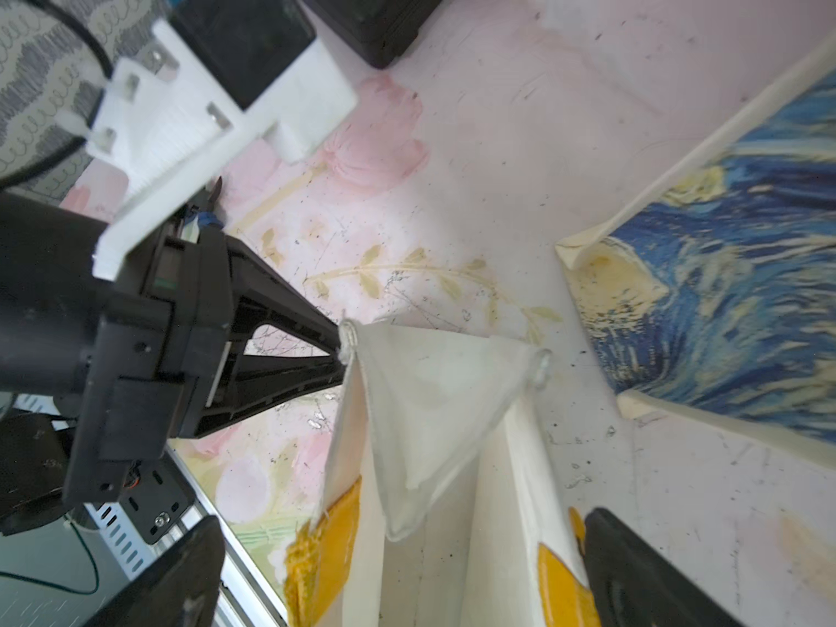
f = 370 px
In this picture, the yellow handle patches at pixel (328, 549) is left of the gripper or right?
left
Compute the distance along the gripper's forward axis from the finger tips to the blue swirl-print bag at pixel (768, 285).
roughly 0.113m
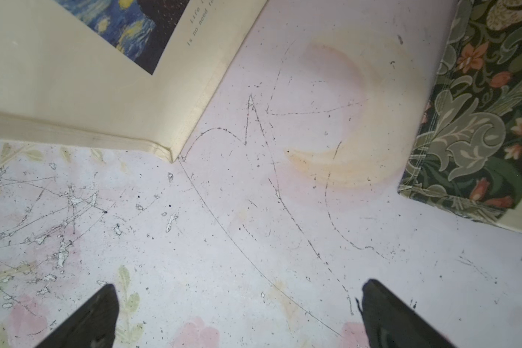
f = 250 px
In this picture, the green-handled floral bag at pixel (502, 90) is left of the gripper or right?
right
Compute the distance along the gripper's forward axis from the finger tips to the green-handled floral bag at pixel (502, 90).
roughly 0.123m
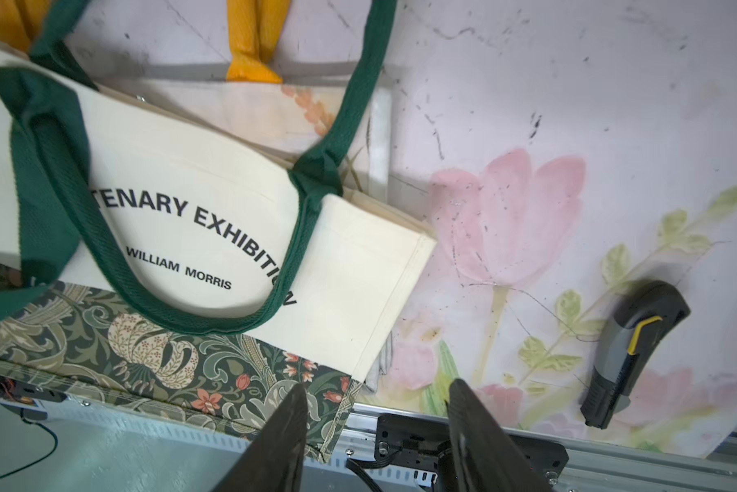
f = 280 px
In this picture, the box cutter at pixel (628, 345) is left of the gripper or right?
right
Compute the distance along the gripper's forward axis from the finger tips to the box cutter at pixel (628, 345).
roughly 0.090m
